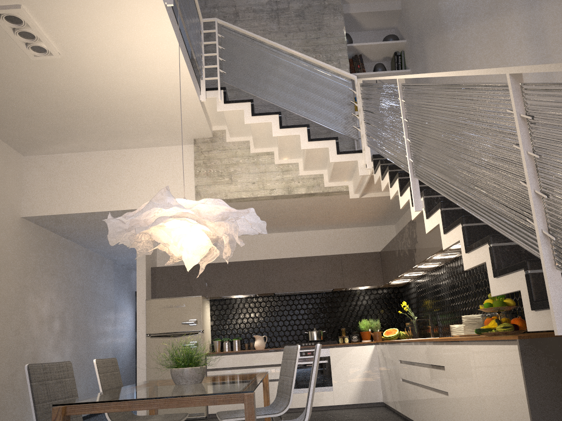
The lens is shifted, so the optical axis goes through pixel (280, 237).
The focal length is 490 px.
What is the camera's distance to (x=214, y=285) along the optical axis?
7.45 metres

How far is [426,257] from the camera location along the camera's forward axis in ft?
16.8

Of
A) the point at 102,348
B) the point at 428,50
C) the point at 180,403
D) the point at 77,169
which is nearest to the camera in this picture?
the point at 180,403

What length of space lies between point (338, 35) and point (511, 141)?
5070 mm

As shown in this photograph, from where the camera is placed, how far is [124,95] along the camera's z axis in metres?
5.02

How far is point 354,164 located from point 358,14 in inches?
105

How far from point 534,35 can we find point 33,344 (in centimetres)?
634

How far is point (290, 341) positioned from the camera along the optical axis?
7.58 m

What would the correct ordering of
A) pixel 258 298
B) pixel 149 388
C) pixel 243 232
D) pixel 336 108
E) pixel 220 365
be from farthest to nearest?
1. pixel 258 298
2. pixel 220 365
3. pixel 336 108
4. pixel 243 232
5. pixel 149 388

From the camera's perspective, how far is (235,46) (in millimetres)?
5410

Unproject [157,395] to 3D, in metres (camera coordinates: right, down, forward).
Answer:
(-0.64, 0.82, 2.51)

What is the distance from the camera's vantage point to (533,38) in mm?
3432

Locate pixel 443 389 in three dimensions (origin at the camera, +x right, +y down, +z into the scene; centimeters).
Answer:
(135, 127, 403)

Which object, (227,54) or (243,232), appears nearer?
(243,232)

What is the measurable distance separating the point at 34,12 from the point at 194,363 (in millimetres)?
2932

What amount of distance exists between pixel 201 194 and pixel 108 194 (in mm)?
1241

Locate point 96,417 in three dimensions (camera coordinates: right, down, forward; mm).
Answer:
(-2944, 2885, 7771)

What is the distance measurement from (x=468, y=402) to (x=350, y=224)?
447cm

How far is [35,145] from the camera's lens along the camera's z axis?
6027mm

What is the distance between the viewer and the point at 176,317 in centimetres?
699

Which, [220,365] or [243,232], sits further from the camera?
[220,365]

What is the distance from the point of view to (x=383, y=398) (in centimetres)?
675
